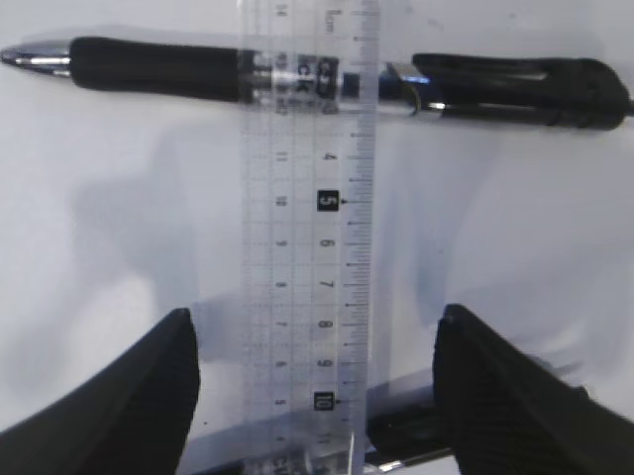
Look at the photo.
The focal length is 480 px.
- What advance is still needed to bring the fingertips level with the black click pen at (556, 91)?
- About 13 mm along the axis.
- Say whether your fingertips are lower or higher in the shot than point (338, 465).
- In the shot, the fingertips appear higher than point (338, 465).
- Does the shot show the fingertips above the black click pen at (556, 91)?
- No.
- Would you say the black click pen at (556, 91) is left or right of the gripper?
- Right!
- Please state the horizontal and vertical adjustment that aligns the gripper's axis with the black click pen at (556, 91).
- Go 56 mm right and 53 mm up.
